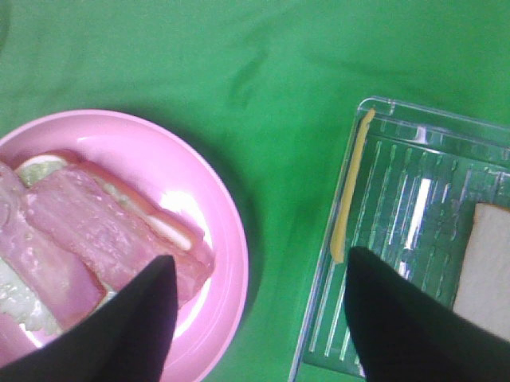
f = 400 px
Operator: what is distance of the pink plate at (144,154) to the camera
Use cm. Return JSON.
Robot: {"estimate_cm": 29.0}
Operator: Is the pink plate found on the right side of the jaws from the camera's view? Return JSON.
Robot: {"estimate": false}
